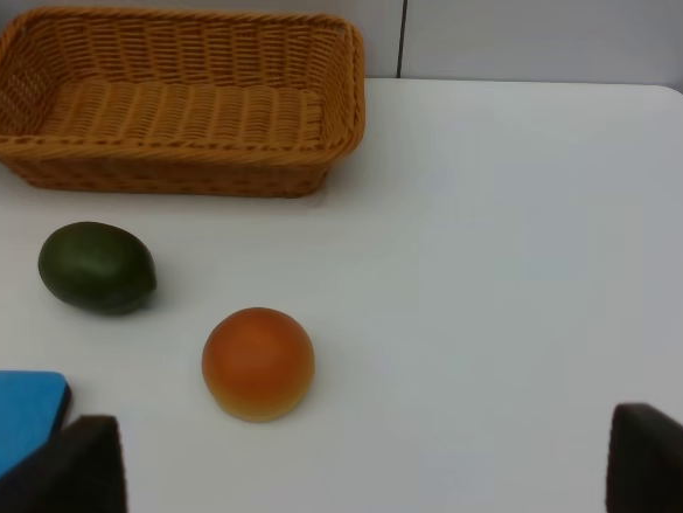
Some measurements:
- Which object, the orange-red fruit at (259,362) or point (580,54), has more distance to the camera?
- Point (580,54)
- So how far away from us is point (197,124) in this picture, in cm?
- 61 cm
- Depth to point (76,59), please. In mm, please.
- 636 mm
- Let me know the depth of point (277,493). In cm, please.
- 39 cm
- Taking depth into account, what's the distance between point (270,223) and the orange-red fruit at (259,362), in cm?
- 17 cm
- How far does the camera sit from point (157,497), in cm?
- 39 cm
